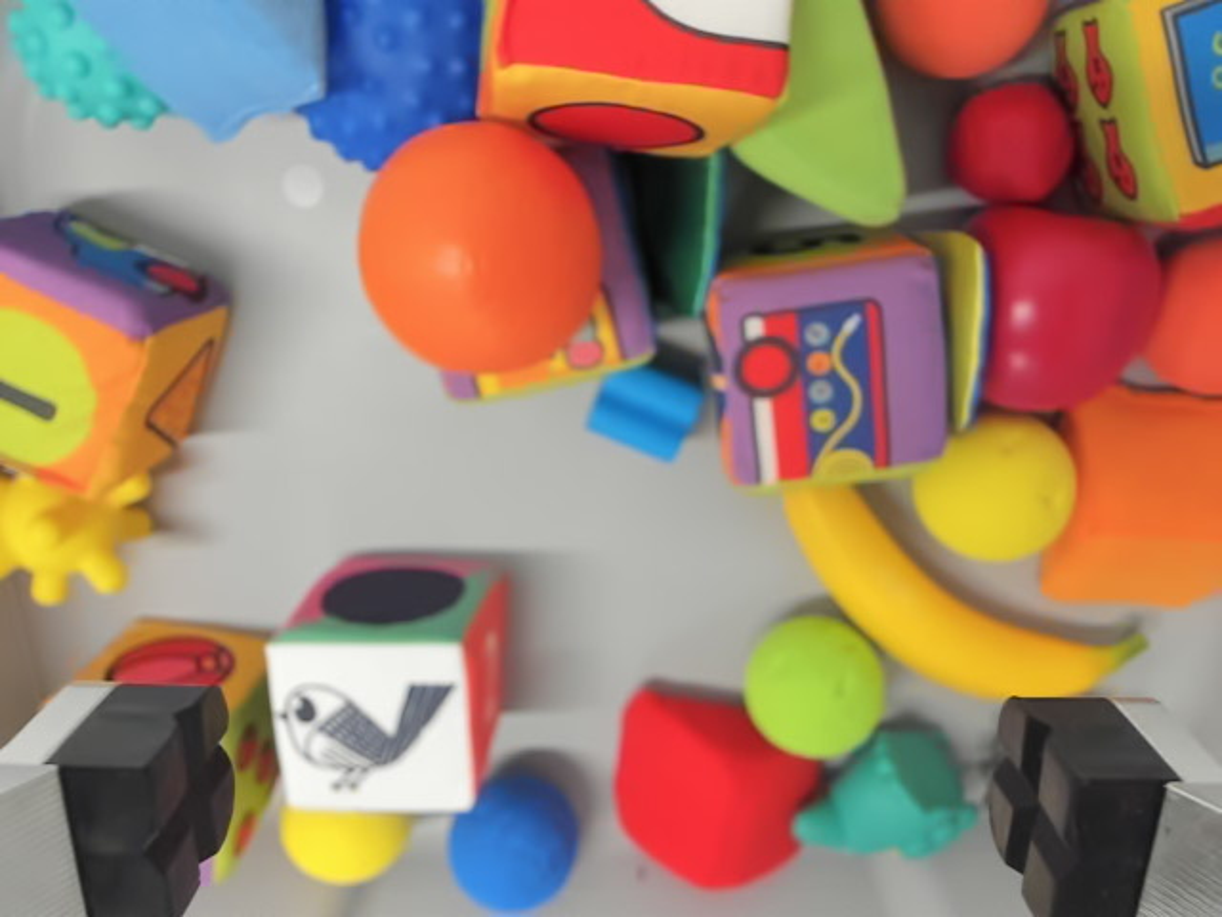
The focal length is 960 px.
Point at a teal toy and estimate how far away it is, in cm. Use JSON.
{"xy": [888, 795], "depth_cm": 42.9}
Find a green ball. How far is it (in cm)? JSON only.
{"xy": [816, 684], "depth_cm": 41.0}
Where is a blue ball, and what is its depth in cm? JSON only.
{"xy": [512, 837], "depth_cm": 44.2}
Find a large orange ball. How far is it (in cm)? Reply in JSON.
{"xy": [484, 245], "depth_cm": 26.1}
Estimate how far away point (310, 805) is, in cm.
40.2
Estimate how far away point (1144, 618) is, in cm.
45.7
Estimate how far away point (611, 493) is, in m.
0.441
